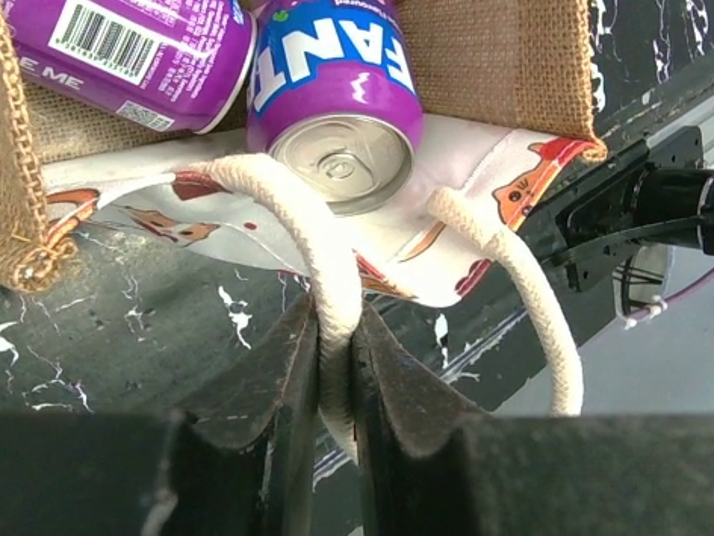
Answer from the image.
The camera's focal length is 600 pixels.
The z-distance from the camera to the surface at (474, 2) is 22 cm.
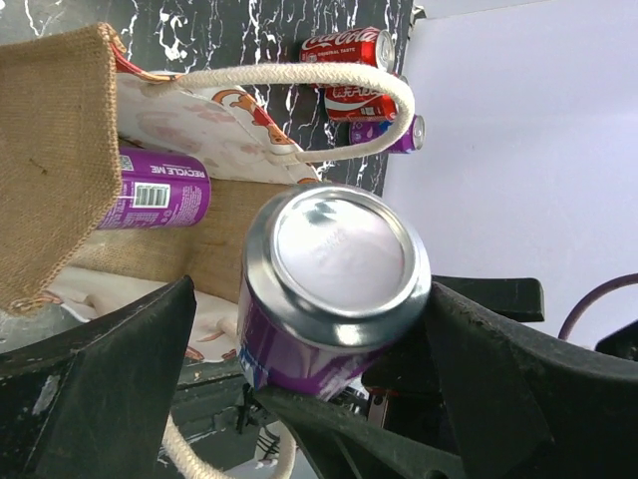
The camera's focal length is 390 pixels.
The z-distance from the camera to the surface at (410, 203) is 83 cm.
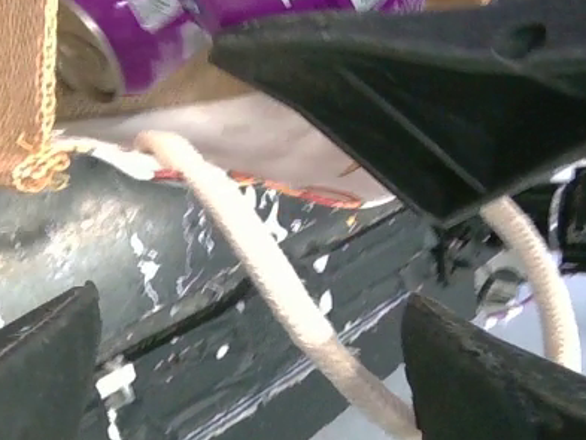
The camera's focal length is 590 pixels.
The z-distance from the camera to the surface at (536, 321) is 62 cm.
